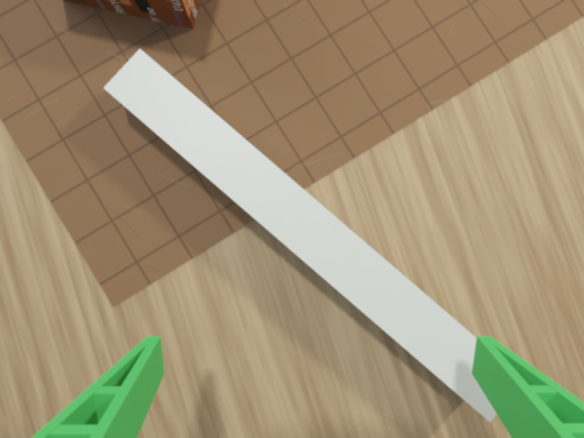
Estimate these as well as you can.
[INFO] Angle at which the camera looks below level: 86°
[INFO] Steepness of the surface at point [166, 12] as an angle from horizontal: 90°
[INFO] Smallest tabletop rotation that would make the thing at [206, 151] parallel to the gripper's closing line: 41°
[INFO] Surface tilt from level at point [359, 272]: 0°
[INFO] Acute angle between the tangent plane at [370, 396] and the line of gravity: 90°
